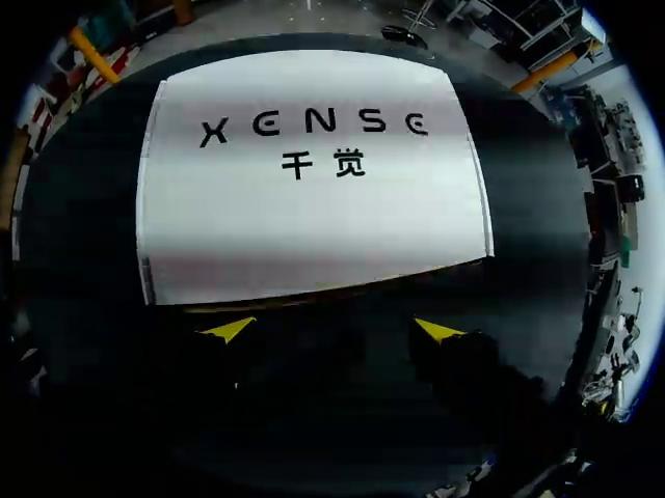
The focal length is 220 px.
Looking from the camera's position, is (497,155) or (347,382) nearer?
(347,382)

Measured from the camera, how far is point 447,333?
79mm

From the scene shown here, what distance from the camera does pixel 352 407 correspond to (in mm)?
136

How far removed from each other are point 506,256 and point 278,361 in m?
0.22

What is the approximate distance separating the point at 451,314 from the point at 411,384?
0.07 metres

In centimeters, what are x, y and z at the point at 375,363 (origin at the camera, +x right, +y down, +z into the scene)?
(3.0, 8.7, 14.0)

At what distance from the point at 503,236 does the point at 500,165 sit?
0.07m

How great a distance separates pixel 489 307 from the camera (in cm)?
16.0

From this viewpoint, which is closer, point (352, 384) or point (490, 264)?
point (352, 384)

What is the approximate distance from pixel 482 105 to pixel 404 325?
0.25 metres

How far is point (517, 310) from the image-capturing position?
16.8 centimetres

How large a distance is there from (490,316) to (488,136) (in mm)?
181

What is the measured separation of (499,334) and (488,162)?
0.567 feet

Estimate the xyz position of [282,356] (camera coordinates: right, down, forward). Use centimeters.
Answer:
(-3.5, 7.5, 13.0)

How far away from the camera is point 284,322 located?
0.428ft

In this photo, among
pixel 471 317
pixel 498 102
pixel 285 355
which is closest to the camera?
pixel 285 355

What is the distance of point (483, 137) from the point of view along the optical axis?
0.538ft

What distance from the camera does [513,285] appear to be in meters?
0.17

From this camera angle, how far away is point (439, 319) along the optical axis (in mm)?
149

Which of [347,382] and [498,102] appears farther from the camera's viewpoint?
[498,102]

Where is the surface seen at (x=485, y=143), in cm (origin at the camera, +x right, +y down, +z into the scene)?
(15.1, -10.0, 16.4)

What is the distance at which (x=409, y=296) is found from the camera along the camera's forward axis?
145 mm

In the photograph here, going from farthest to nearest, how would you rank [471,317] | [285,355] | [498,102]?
[498,102] → [471,317] → [285,355]
